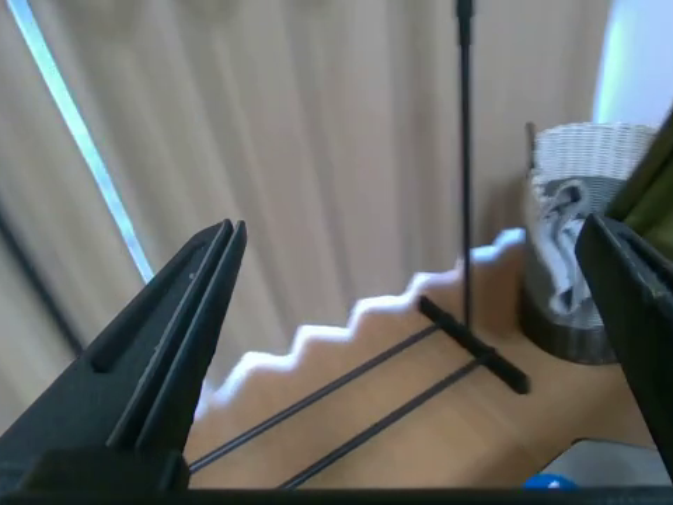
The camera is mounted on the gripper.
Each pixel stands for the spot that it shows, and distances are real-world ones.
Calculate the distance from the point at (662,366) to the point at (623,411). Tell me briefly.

39.5 in

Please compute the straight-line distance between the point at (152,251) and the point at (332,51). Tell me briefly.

They're about 21.2 in apart.

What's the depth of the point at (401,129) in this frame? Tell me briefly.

41.9 in from the camera.

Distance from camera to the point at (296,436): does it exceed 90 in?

No

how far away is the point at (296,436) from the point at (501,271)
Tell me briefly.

Estimated: 30.2 in.

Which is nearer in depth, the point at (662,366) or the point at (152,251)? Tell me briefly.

That's the point at (662,366).

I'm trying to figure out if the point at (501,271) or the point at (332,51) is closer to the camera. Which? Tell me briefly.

I'd say the point at (332,51).

